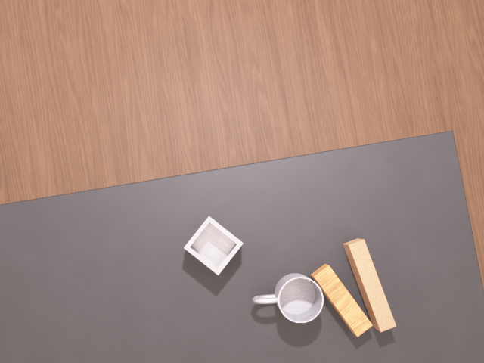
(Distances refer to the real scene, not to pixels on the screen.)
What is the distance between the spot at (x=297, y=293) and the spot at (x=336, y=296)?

74 millimeters

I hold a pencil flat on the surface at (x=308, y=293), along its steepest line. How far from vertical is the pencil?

90°

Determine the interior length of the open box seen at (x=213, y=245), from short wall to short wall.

61 millimeters

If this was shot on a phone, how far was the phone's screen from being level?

4°

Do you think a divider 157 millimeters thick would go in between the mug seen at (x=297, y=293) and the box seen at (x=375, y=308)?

no

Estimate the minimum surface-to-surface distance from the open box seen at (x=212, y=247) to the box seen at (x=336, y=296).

140 millimeters

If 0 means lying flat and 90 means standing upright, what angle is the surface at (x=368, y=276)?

0°

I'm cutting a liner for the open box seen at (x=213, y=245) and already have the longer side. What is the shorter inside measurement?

54 millimeters

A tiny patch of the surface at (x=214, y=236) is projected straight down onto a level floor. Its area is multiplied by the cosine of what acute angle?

0°

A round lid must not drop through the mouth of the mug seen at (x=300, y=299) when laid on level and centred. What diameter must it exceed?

73 millimeters

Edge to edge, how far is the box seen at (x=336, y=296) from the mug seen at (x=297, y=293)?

5 millimeters

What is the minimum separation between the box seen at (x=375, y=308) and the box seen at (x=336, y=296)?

7 millimeters

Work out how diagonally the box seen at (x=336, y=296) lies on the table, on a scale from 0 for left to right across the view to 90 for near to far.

54°

